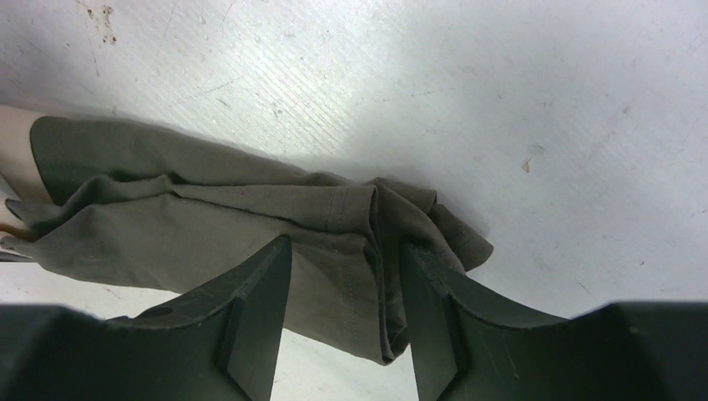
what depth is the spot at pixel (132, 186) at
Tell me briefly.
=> Roughly 17.2 cm from the viewpoint.
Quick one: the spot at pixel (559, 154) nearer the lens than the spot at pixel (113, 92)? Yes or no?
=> Yes.
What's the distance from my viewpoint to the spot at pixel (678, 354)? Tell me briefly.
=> About 3.1 cm.
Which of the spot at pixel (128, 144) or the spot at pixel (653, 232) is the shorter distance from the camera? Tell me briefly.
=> Should be the spot at pixel (653, 232).
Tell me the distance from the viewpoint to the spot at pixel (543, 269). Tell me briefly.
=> Estimated at 15.8 cm.
